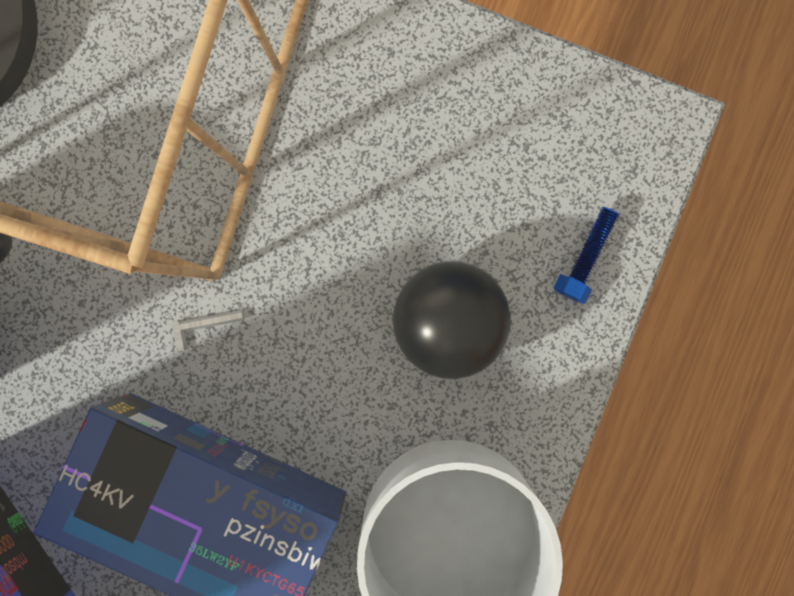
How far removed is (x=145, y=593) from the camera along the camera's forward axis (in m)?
0.586

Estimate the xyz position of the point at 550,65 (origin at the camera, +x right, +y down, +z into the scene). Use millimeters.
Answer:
(78, -117, 586)

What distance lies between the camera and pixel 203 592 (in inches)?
19.94

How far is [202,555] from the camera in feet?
1.662

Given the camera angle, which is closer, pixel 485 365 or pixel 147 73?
pixel 485 365

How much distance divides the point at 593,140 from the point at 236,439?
0.772ft

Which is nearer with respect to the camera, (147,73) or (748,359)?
(147,73)

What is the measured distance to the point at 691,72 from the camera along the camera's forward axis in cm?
144.3

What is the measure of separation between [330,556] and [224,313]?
0.440 ft

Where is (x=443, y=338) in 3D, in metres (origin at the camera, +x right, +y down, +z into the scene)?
(0.021, 0.019, 0.531)

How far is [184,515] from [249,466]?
4.2cm

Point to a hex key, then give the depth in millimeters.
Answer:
(201, 324), 581 millimeters

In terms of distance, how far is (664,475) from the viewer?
1.443 m

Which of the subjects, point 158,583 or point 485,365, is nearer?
point 158,583

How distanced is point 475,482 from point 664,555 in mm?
938

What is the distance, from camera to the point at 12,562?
543mm

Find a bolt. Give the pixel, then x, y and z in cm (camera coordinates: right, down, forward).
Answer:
(587, 258), at (9.4, -1.9, 57.4)

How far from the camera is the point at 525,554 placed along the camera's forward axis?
58.2 cm

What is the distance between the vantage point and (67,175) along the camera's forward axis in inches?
23.06
